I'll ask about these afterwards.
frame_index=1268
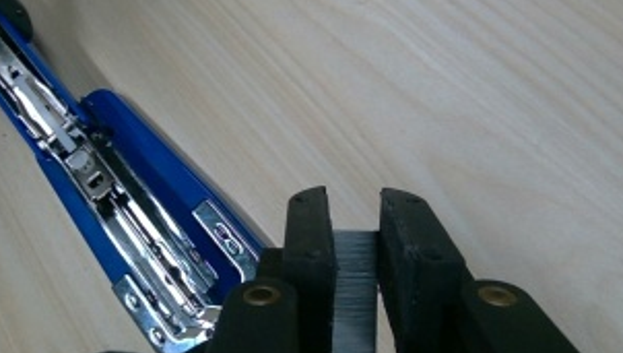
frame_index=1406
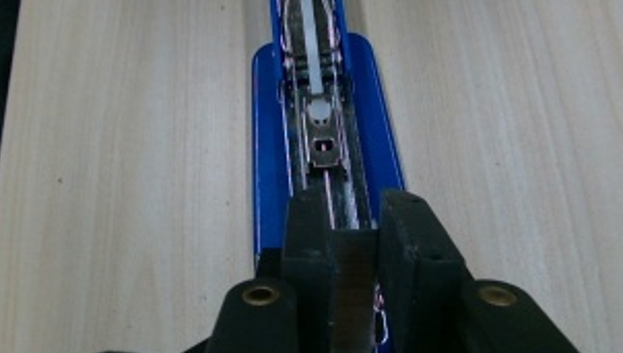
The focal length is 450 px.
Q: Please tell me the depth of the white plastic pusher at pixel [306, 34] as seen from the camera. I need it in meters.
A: 0.153 meters
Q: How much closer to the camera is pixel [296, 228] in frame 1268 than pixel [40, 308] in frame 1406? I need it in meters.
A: 0.079 meters
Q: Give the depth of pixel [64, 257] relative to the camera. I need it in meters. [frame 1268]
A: 0.204 meters
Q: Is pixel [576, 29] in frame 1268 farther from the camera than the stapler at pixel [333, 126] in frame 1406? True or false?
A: true
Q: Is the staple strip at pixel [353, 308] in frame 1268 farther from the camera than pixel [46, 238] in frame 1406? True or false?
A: false
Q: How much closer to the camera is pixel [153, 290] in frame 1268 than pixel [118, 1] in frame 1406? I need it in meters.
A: 0.037 meters
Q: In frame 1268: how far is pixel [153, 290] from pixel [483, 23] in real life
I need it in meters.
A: 0.174 meters
